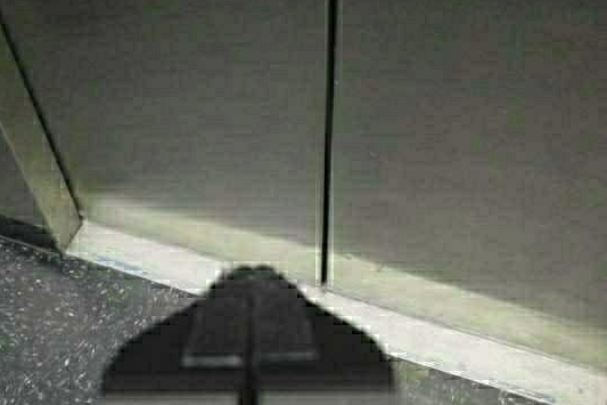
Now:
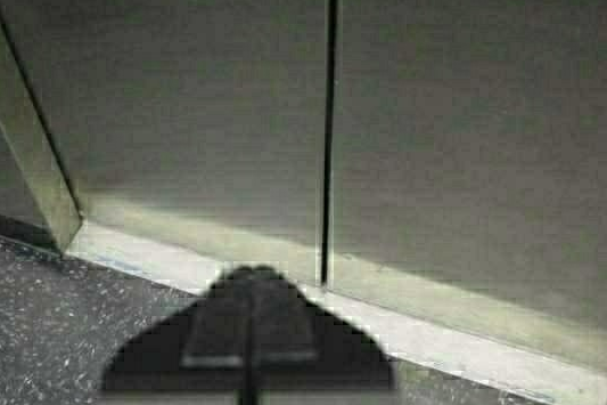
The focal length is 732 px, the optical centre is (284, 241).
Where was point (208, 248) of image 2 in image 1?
[209, 248]
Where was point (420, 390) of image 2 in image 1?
[420, 390]
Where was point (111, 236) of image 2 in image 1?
[110, 236]
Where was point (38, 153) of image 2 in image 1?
[37, 153]
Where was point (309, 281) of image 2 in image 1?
[309, 281]
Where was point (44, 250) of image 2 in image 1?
[44, 250]
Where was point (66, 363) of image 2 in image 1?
[66, 363]
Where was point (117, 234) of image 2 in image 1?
[117, 234]
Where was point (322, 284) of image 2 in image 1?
[322, 284]
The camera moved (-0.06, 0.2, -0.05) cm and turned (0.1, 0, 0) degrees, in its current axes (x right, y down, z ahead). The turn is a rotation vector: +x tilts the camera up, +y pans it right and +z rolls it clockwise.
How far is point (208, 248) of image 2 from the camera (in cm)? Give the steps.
In image 1: (209, 248)
Lens distortion: small
With the camera's turn undone = (209, 248) rotated by (-0.1, 0, 0) degrees = (209, 249)
Disparity in x = 209 − 208 = 1 px, too small to triangulate
Estimated depth ≈ 124.8 cm
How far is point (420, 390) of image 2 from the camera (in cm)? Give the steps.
In image 1: (420, 390)
Lens distortion: small
With the camera's turn undone = (420, 390) rotated by (-0.1, 0, 0) degrees = (420, 391)
Disparity in y = 391 − 390 = 1 px, too small to triangulate
Estimated depth ≈ 116.4 cm
